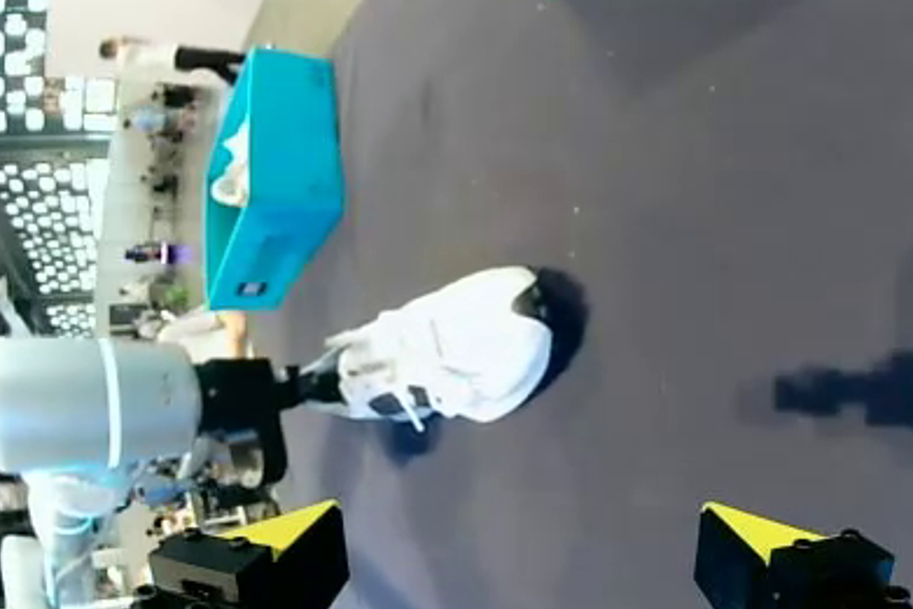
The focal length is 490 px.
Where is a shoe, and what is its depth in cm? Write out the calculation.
Location: (461, 353)
Edge pixels: (410, 303), (459, 417)
Apparent span = √((459 − 410)² + (417 − 303)²) = 124 px
Actual span ≈ 9.6 cm
Depth = focal length × actual span ÷ apparent span = 490 × 9.6 ÷ 124 = 37.9 cm
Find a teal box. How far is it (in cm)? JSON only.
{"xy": [260, 248], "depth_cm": 63.0}
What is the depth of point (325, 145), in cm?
62.0
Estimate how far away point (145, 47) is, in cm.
393.4
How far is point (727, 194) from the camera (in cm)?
26.7
